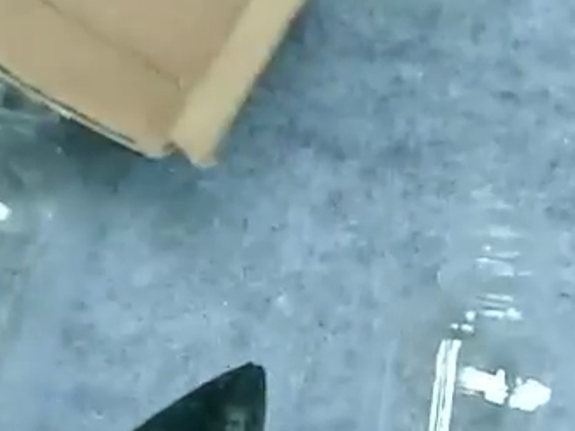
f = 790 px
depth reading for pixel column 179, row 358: 16.4 centimeters
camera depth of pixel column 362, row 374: 16.2 centimeters
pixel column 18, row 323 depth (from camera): 16.3 centimeters
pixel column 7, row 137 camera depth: 15.3 centimeters
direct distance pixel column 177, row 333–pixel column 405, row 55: 7.2 centimeters
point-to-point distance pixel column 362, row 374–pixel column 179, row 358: 3.8 centimeters
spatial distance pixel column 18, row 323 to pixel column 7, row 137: 3.8 centimeters
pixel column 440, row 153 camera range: 14.9 centimeters
